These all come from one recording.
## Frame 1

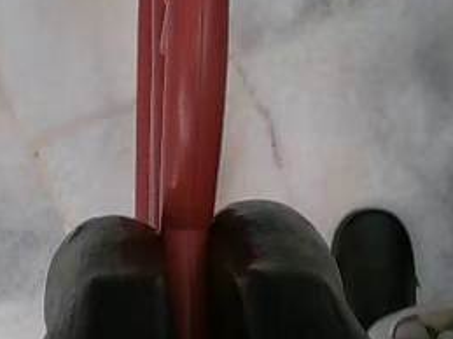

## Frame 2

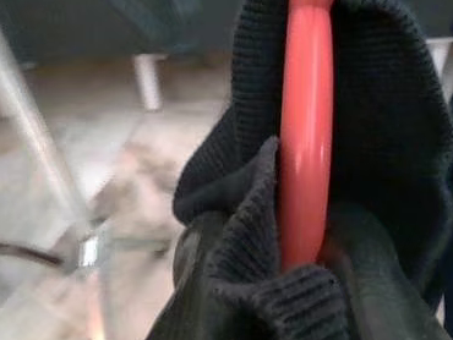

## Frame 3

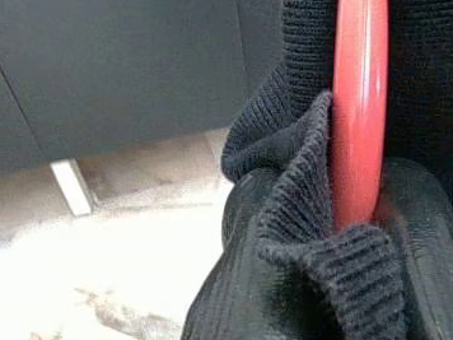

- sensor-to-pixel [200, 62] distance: 87 centimetres
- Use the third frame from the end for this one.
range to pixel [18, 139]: 63 centimetres
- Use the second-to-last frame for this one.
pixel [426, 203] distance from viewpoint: 10 centimetres
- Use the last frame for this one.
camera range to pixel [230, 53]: 87 centimetres
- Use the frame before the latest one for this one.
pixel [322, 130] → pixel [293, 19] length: 2 centimetres
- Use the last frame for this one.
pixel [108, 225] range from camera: 113 centimetres
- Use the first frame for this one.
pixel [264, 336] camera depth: 7 centimetres
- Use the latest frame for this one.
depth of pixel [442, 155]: 10 centimetres
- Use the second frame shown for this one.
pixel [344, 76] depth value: 9 centimetres
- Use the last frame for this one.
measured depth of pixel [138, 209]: 115 centimetres
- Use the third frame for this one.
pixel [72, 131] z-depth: 92 centimetres
